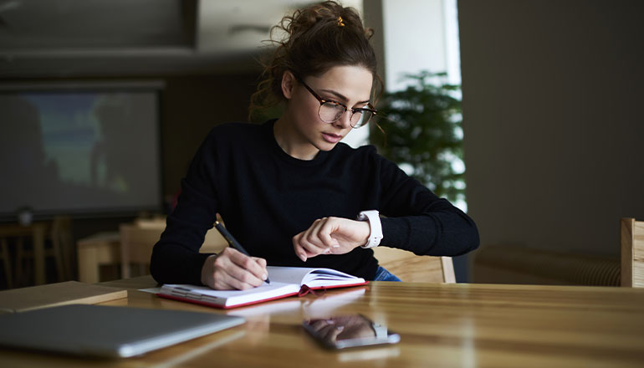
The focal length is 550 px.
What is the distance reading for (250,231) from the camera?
1.34 metres

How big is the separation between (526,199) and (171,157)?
729 centimetres

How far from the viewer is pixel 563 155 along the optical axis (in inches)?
87.0

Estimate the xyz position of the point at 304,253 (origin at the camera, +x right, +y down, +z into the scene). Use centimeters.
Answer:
(-3, 12, 98)

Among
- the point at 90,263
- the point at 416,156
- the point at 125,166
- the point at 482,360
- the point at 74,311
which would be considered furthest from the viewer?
the point at 125,166

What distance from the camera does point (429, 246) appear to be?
3.86 ft

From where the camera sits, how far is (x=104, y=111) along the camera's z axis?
346 inches

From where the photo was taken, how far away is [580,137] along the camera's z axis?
211 centimetres

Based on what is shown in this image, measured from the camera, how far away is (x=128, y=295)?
3.32 feet

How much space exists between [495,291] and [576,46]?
5.11 feet

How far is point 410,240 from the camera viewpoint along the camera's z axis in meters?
1.14

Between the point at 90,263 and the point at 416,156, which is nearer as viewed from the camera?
the point at 90,263

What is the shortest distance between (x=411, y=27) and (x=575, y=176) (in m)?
2.74

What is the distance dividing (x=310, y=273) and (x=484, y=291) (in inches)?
12.1

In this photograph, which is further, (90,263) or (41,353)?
(90,263)

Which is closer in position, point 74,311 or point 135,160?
point 74,311

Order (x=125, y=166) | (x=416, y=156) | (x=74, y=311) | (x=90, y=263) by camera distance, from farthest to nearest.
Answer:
(x=125, y=166) → (x=416, y=156) → (x=90, y=263) → (x=74, y=311)

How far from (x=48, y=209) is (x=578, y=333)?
921cm

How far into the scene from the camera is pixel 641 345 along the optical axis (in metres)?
0.56

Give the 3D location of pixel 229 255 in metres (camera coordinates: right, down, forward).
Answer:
(-0.16, 0.12, 0.95)

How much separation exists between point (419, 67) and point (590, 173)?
8.84 feet

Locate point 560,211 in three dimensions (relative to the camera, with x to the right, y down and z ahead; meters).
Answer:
(0.98, 0.11, 2.26)

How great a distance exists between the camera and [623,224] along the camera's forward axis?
3.32ft
